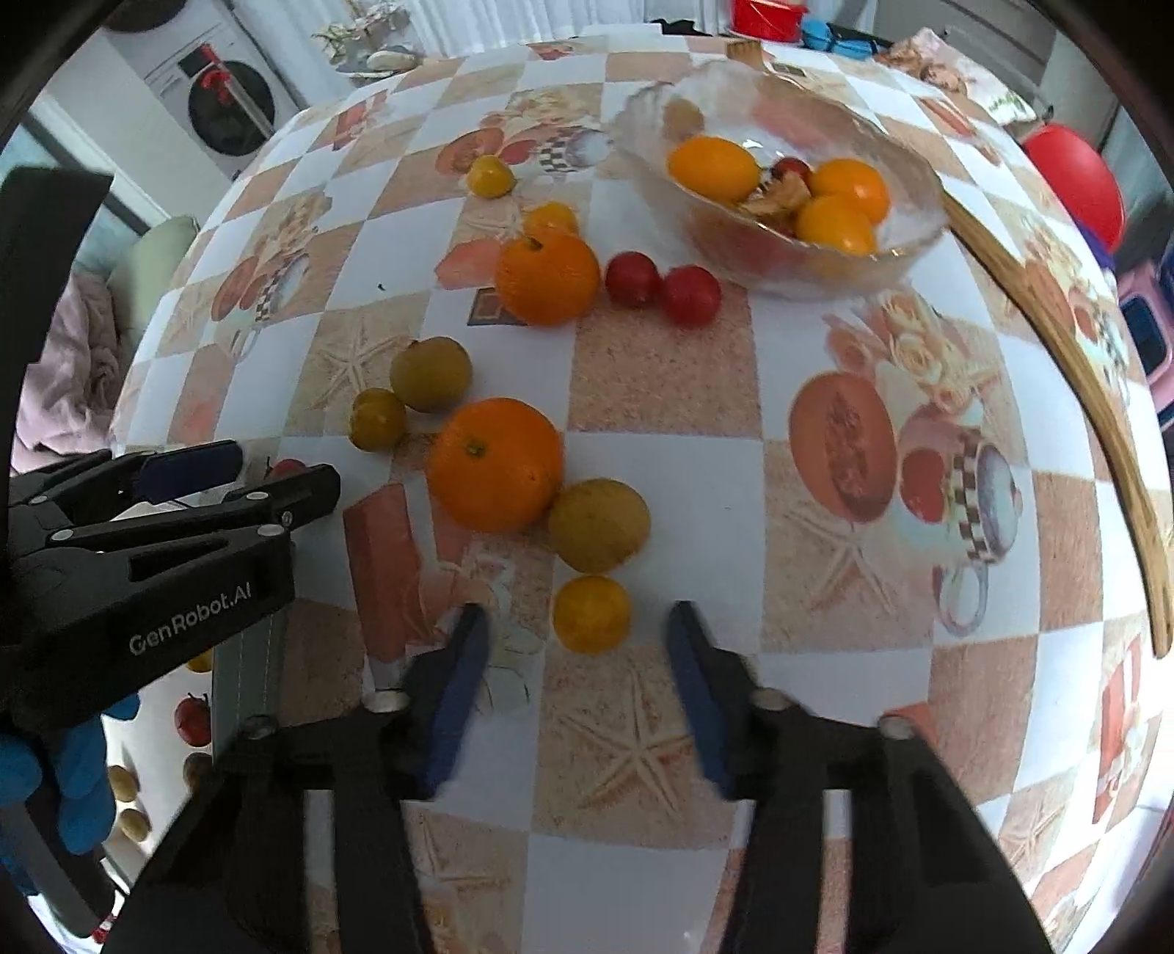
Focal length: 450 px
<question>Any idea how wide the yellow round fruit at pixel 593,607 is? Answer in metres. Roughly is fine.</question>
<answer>0.02 metres</answer>
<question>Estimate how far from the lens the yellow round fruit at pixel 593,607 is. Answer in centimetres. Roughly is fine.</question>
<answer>12 centimetres</answer>
